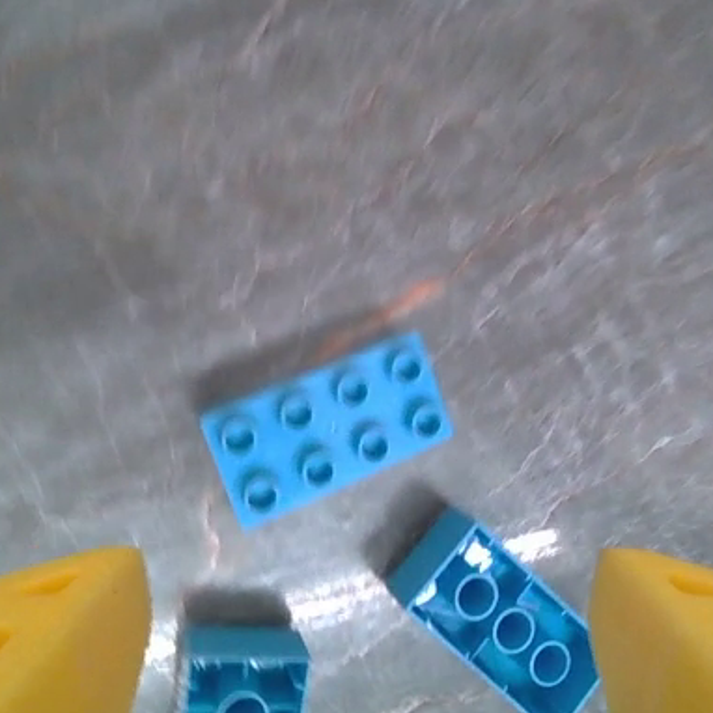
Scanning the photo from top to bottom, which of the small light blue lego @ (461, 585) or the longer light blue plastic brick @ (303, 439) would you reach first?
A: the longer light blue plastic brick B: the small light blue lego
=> A
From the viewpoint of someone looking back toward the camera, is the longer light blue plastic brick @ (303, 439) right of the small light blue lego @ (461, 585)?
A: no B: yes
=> B
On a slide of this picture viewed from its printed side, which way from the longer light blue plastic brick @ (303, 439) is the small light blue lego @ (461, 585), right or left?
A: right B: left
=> A
